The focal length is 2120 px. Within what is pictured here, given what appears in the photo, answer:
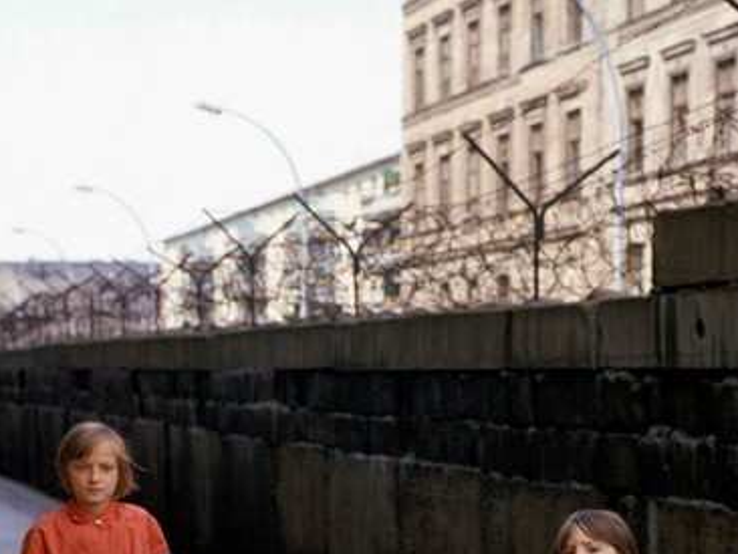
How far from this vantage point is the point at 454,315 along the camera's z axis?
10.6 metres

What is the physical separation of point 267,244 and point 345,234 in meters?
1.26

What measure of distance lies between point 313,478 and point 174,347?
5039 millimetres

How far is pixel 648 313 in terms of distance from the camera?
8407 mm

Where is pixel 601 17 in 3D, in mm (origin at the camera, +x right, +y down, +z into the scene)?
(5259, -5876, 47936)

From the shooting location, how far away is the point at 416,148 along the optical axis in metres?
60.8

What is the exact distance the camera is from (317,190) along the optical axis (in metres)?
75.6

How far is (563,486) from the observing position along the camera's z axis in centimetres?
922

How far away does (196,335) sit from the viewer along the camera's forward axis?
56.9 feet

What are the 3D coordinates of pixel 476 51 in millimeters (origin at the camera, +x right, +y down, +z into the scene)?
(2873, -6019, 56471)

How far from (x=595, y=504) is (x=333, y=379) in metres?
4.37

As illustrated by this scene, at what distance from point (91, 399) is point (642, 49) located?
24692 mm

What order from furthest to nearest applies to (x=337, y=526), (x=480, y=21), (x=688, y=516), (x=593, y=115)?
1. (x=480, y=21)
2. (x=593, y=115)
3. (x=337, y=526)
4. (x=688, y=516)

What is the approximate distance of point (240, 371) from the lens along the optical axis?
15.6 m

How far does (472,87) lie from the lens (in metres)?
56.1

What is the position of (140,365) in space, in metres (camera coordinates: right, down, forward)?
(-2.16, 0.84, 19.96)

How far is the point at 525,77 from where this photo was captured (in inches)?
2044

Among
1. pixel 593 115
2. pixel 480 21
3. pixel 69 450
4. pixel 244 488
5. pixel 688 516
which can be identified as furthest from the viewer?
pixel 480 21

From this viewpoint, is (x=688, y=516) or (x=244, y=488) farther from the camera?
(x=244, y=488)

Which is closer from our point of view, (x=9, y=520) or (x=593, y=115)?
(x=9, y=520)

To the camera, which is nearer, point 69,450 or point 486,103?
point 69,450

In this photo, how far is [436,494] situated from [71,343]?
47.7 ft

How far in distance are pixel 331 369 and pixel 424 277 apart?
5.40ft
